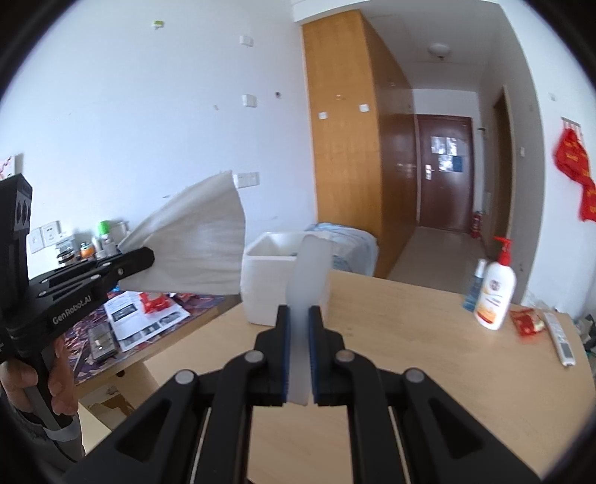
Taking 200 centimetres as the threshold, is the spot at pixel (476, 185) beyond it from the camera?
yep
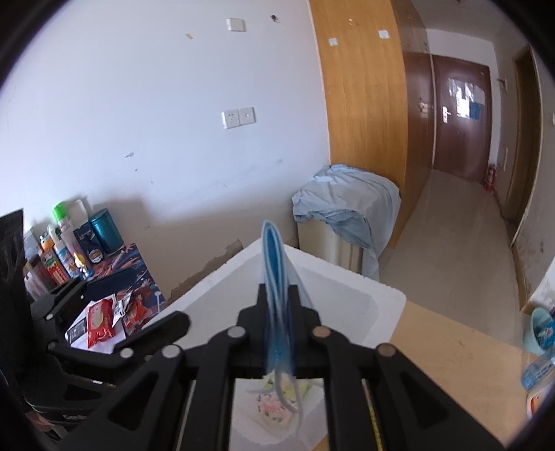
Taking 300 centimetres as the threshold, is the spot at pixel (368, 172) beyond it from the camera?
nope
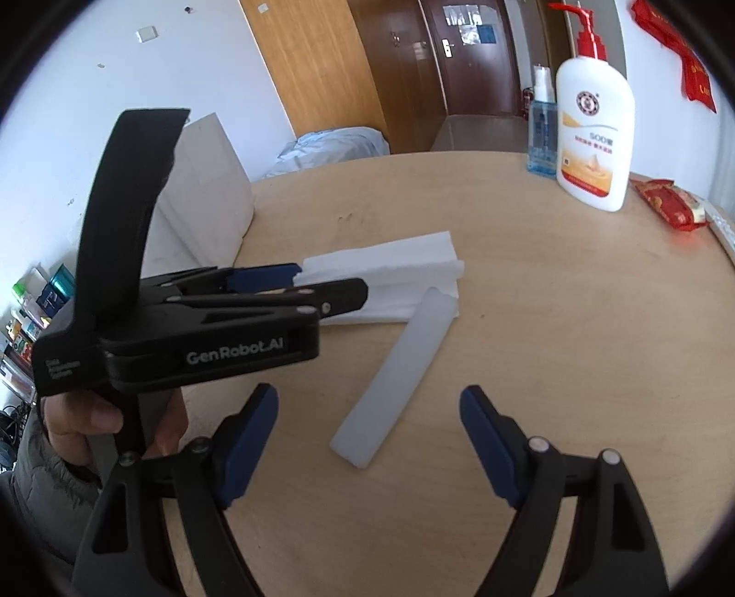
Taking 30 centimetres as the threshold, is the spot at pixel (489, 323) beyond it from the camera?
nope
